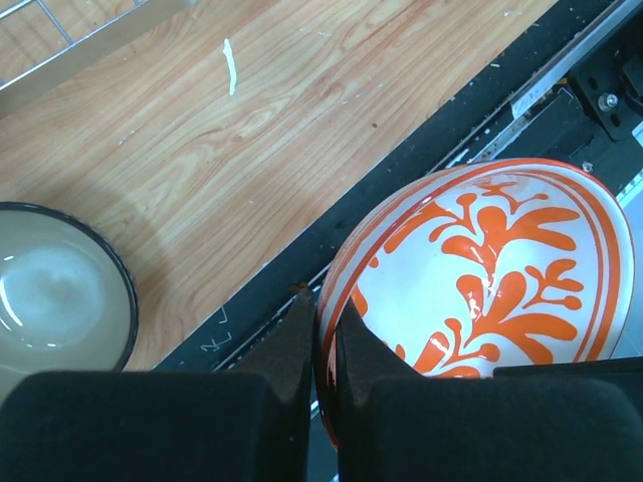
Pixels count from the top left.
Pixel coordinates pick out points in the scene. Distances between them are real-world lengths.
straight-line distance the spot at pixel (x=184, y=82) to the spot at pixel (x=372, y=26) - 12.9 centimeters
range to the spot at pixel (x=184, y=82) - 26.9 centimeters
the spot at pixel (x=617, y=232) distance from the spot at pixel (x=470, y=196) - 4.9 centimeters
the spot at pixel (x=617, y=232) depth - 14.4 centimeters
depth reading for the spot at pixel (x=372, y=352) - 9.0 centimeters
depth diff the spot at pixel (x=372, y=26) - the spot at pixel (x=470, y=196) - 13.6 centimeters
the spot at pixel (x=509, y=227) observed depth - 16.1 centimeters
